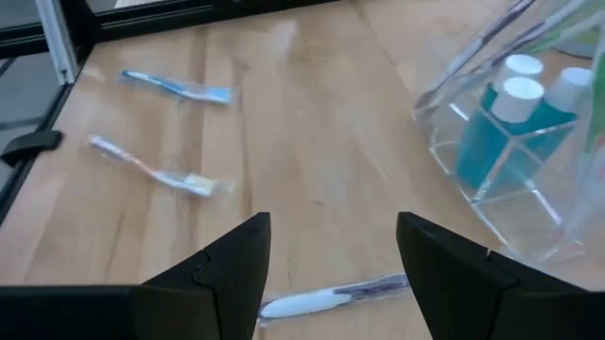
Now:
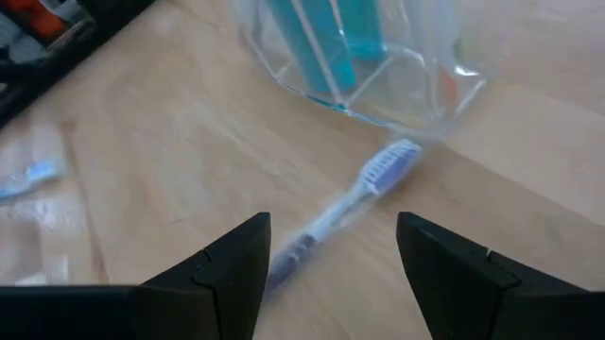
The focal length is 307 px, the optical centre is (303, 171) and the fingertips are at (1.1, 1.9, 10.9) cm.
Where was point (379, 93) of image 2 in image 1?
[505, 210]
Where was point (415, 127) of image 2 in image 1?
[521, 252]
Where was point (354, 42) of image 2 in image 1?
[507, 164]
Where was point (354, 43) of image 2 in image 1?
[507, 165]
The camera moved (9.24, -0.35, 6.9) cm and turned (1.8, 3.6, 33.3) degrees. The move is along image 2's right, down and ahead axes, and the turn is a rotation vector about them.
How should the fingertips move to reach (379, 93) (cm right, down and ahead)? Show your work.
Match in image 1: (505, 210)
Lens distortion: small
With the camera's turn undone = (505, 210) rotated by (-1.8, -3.6, -33.3) degrees = (471, 110)
Parallax in x = 471 − 379 = 92 px
Pixels from centre = 471 − 303 = 168 px
Depth = (focal length × move right − pixels from centre × move ahead) / parallax = (307 × 9.24 − 168 × 6.9) / 92 = (2836.68 − 1159.2) / 92 = 1677.48 / 92 = 18.2 cm
Right of the camera = (x − centre x) × depth / focal length = (379 − 303) × 18.2 / 307 = 4.5 cm
Down from the camera = (y − centre y) × depth / focal length = (93 − 171) × 18.2 / 307 = -4.6 cm
From the fingertips = (right, down, depth) − fingertips = (4.5, -4.6, 18.2) − (1.1, 1.9, 10.9) = (3.4, -6.5, 7.3) cm
Between the fingers? no
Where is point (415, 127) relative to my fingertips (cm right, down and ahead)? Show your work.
Match in image 1: (521, 252)
Lens distortion: small
With the camera's turn undone = (521, 252) rotated by (-1.8, -3.6, -33.3) degrees = (505, 135)
Parallax in x = 505 − 415 = 90 px
Pixels from centre = 505 − 303 = 202 px
Depth = (focal length × move right − pixels from centre × move ahead) / parallax = (307 × 9.24 − 202 × 6.9) / 90 = (2836.68 − 1393.8) / 90 = 1442.88 / 90 = 16.0 cm
Right of the camera = (x − centre x) × depth / focal length = (415 − 303) × 16.0 / 307 = 5.8 cm
Down from the camera = (y − centre y) × depth / focal length = (127 − 171) × 16.0 / 307 = -2.3 cm
From the fingertips = (right, down, depth) − fingertips = (5.8, -2.3, 16.0) − (1.1, 1.9, 10.9) = (4.7, -4.2, 5.1) cm
Between the fingers? no
